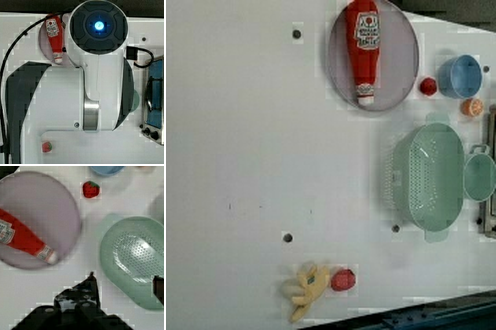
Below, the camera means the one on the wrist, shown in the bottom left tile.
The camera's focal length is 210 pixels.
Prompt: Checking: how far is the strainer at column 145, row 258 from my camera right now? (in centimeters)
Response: ~54.5 cm.

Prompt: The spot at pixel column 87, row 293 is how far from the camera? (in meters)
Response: ~0.127 m.

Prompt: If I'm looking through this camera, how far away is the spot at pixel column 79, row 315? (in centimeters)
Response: ~10.4 cm.

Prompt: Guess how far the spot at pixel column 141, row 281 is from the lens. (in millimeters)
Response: ~542 mm.

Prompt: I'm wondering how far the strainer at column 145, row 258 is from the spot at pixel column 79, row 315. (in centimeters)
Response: ~47.2 cm.

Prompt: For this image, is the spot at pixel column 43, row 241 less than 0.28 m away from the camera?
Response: No.

